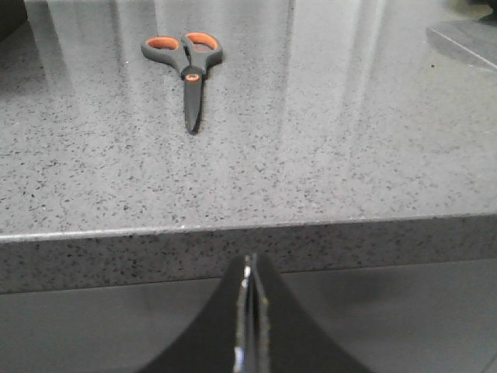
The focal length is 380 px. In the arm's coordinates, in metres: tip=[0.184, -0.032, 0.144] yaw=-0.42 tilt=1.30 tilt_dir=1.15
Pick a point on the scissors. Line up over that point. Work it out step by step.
Scissors: at (192, 54)
Spot straight below the gripper: (253, 355)
Error right in the image ~ -0.052 m
Error up in the image ~ 0.288 m
Image right, in the arm's axes = (cos(yaw), sin(yaw)) = (cos(-0.42), sin(-0.42)) = (0.913, -0.408)
Image up, in the arm's axes = (-sin(yaw), cos(yaw)) = (0.408, 0.913)
Move = error right * image right + error up * image up = -0.052 * (0.913, -0.408) + 0.288 * (0.408, 0.913) = (0.070, 0.284) m
Target = tip + move = (0.184, -0.032) + (0.070, 0.284) = (0.254, 0.252) m
Length of the move = sqrt(0.070**2 + 0.284**2) = 0.292 m
Lined up already (within 0.02 m)? 0.292 >= 0.02, so no
